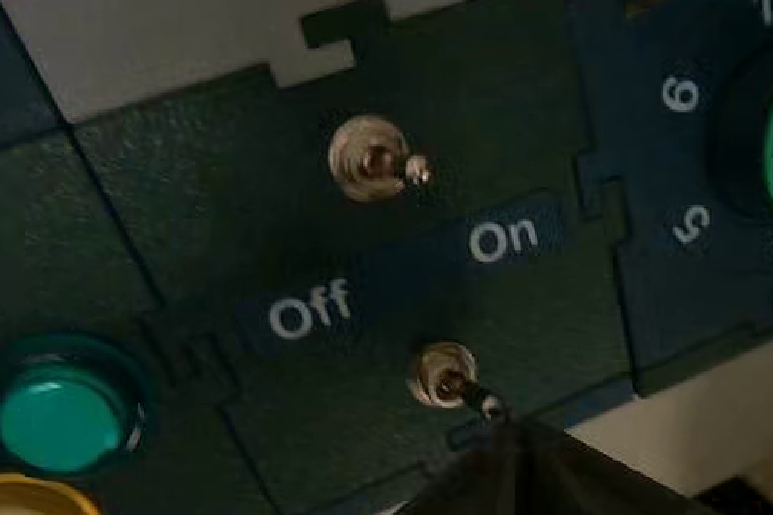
Operator: How far back from the lens is the top switch at (368,157)? No need to be exact.
Robot: About 14 centimetres
Operator: How far off is the bottom switch at (448,379) from the top switch at (368,157)? No need to be exact.
Robot: About 5 centimetres
Operator: The top switch at (368,157) less wide than 3 centimetres? Return a boolean.
Robot: True
